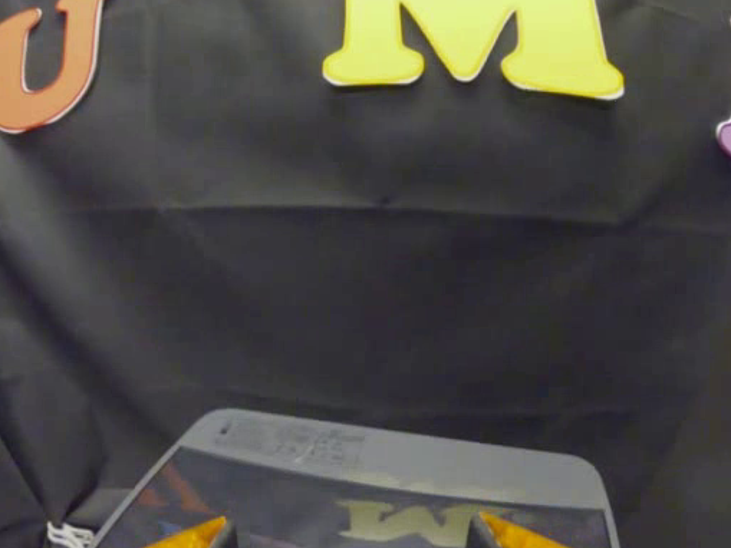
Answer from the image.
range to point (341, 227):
57.7 centimetres
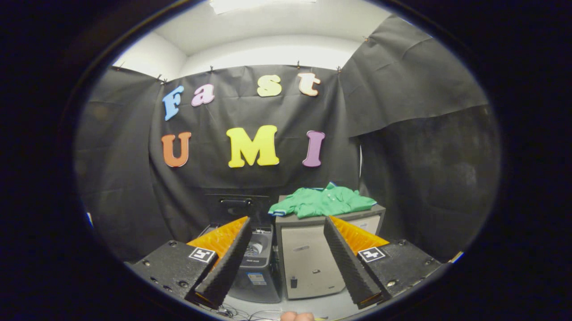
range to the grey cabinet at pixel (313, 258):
38.3 centimetres
